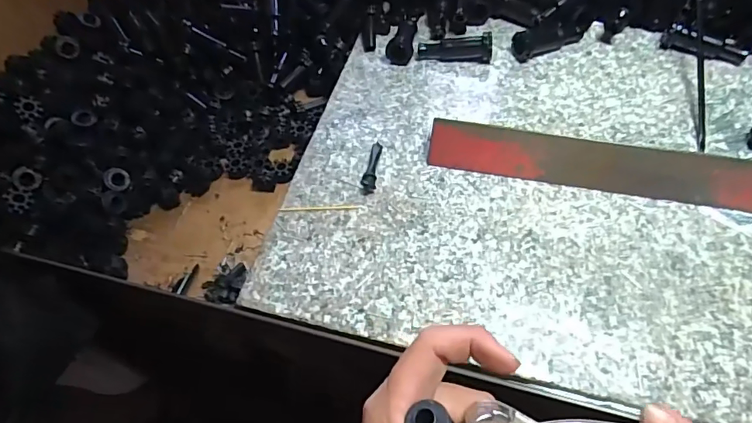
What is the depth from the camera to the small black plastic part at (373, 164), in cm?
37.2
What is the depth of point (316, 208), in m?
0.354
